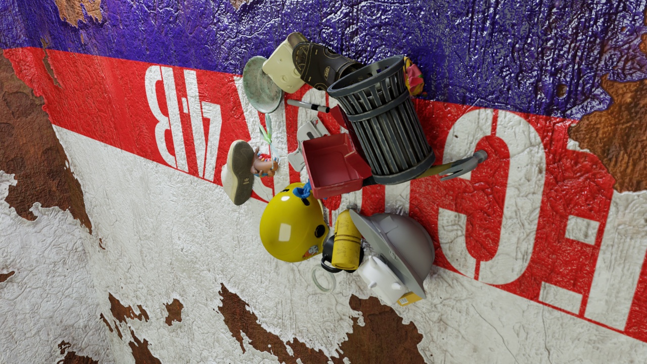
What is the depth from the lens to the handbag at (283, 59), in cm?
117.2
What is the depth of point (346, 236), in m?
1.172
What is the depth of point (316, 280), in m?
1.415
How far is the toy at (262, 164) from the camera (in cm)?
140.6
